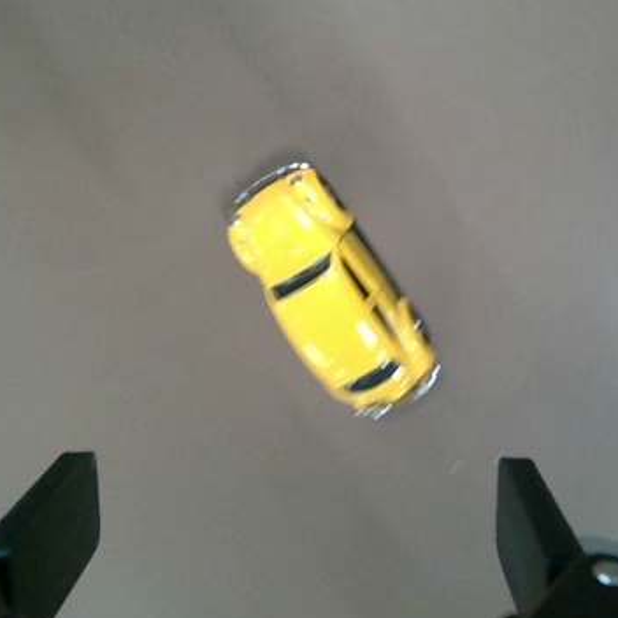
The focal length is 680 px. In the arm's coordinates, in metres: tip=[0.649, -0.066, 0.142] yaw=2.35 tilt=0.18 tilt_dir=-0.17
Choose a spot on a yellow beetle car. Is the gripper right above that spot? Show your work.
Yellow beetle car: pixel (346, 318)
Where the gripper would land: (355, 324)
Offset right in the image ≈ -0.004 m
Offset up in the image ≈ 0.002 m
Image right, in the arm's axes = (cos(yaw), sin(yaw)) = (cos(2.35), sin(2.35)) = (-0.703, 0.711)
Image up, in the arm's axes = (-sin(yaw), cos(yaw)) = (-0.711, -0.703)
Move = offset right × image right + offset up × image up = -0.004 × (-0.703, 0.711) + 0.002 × (-0.711, -0.703) = (0.001, -0.004) m
Target = tip + move = (0.649, -0.066) + (0.001, -0.004) = (0.650, -0.070) m
Length of the move = √(0.001² + (-0.004)²) = 0.004 m
Lined up (within 0.02 m)? 0.004 < 0.02, so yes
